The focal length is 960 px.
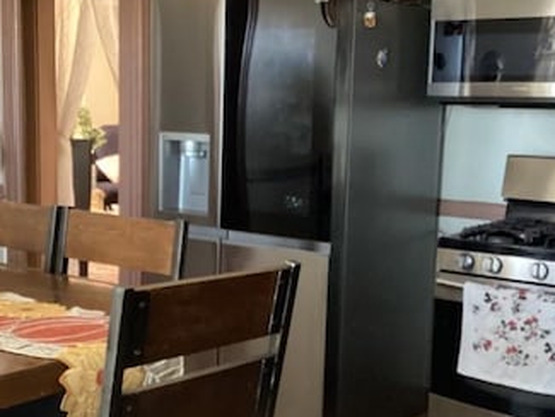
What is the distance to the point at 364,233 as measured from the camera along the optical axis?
353 cm

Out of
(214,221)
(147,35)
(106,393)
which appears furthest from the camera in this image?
(147,35)

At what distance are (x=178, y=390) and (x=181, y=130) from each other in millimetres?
2267

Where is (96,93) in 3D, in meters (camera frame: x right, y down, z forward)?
(-1.40, -0.89, 7.42)

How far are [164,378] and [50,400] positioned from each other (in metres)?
0.66

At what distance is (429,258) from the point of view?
13.0 ft

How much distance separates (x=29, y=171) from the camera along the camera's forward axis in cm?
540

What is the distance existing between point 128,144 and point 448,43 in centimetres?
193

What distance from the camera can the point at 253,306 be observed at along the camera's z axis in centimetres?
172

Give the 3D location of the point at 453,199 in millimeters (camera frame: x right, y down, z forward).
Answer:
(726, -37, 3993)

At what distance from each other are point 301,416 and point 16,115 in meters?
1.86

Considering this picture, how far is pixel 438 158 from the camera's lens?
397cm

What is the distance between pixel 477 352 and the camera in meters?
3.15

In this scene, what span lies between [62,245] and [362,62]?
4.40 feet

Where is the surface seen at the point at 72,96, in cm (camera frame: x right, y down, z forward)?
(-149, -81, 696)

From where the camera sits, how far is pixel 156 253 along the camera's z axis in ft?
7.98

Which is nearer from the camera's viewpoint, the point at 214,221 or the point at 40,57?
the point at 214,221

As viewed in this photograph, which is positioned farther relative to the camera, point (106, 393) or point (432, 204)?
point (432, 204)

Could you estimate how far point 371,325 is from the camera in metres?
3.64

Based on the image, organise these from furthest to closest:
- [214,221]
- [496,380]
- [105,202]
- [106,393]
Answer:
[105,202], [214,221], [496,380], [106,393]

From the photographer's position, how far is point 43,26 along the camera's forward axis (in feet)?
18.2

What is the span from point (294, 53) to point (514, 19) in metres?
0.78
